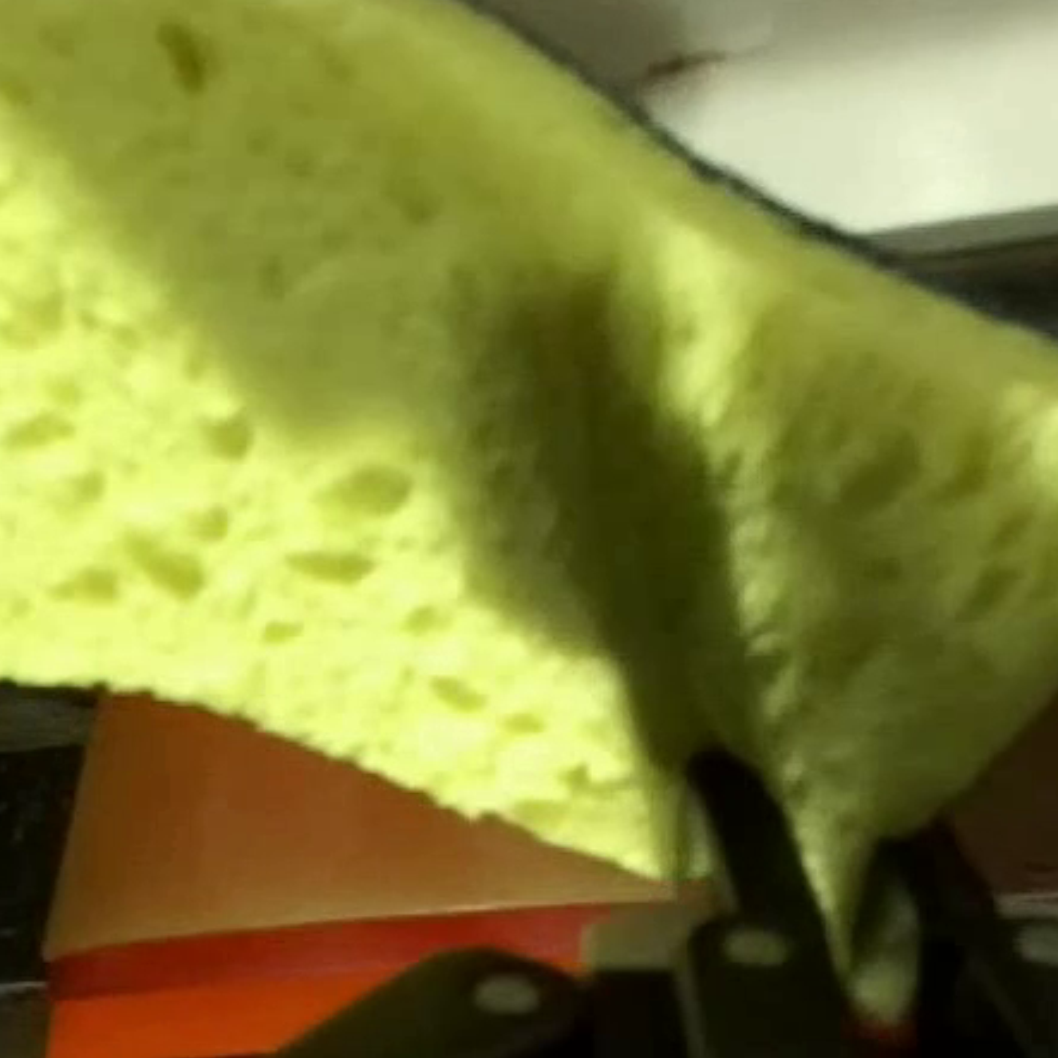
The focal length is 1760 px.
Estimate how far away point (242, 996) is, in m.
0.23
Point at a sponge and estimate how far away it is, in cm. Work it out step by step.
Position in the image: (441, 451)
Opposite edges: (421, 791), (601, 98)
Size in the image = √((601 − 421)² + (791 − 98)²) = 716 px
True size ≈ 6.4 cm
Depth = focal length × true size ÷ size in the image = 1760 × 6.4 ÷ 716 = 15.7 cm
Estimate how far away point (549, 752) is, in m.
0.16
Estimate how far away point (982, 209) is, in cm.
20.3
